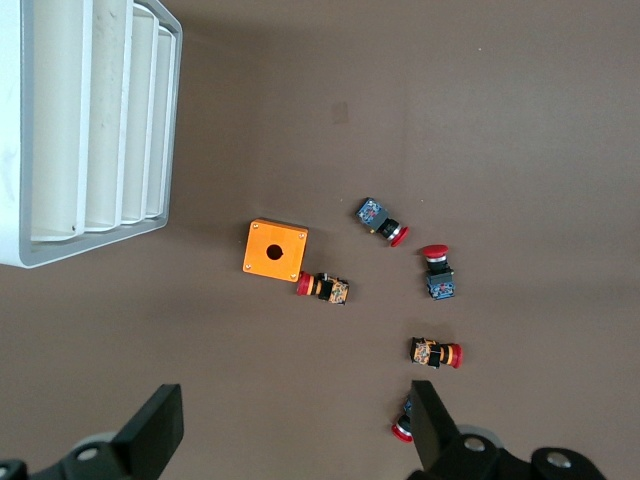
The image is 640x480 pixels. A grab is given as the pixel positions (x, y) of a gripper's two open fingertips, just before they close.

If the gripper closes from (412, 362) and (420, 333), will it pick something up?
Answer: Yes

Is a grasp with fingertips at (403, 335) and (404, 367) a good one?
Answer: No

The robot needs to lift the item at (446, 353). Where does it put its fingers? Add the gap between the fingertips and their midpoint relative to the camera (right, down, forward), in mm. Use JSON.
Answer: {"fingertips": [[429, 373], [440, 330]], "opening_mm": 74, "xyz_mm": [176, 170, 611]}

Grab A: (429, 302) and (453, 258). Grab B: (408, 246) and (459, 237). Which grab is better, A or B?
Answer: A

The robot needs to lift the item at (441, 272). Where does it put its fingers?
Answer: [[418, 274], [455, 267]]

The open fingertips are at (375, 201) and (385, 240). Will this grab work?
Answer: No

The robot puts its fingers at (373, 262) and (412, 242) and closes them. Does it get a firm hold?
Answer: No

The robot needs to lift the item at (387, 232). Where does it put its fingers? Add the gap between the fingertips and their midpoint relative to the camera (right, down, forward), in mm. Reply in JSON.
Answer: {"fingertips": [[368, 235], [392, 207]], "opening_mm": 54, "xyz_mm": [85, -33, 575]}

